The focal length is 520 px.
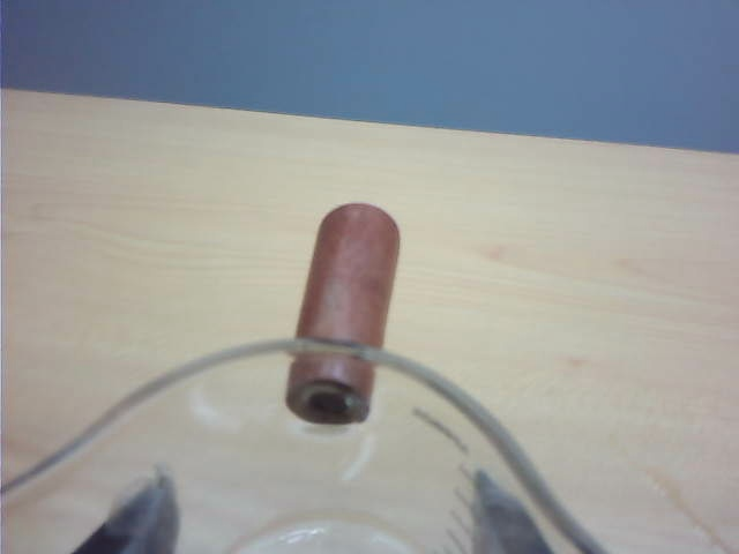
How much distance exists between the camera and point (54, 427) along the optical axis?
0.573ft

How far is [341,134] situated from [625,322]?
0.268 metres

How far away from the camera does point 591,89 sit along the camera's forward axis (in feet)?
1.356

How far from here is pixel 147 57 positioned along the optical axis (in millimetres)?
449

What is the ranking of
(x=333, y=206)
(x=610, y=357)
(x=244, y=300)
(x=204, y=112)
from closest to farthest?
1. (x=610, y=357)
2. (x=244, y=300)
3. (x=333, y=206)
4. (x=204, y=112)

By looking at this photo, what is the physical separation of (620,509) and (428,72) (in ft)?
1.171

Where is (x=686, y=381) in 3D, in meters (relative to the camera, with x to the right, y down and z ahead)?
(0.122, 0.042, 0.207)

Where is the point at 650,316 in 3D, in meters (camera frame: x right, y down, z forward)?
(0.125, 0.019, 0.240)

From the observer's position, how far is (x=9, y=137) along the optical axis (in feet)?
1.257

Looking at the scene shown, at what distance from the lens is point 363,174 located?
14.11 inches

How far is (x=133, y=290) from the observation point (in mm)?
239

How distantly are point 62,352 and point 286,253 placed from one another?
0.109m

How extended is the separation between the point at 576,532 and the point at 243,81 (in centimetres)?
41.8

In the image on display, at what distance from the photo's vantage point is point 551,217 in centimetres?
31.8

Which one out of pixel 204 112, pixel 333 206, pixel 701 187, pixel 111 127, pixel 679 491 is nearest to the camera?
pixel 679 491

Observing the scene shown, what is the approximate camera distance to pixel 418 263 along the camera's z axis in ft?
0.880

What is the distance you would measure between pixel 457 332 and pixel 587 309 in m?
0.065

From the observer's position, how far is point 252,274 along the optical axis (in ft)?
0.832

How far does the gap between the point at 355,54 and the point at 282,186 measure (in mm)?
154

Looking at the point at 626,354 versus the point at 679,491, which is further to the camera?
the point at 626,354

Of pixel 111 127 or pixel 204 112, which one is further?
pixel 204 112

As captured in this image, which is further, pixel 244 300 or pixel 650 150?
pixel 650 150

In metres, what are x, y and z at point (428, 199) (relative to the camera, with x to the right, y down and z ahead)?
(0.033, -0.048, 0.332)
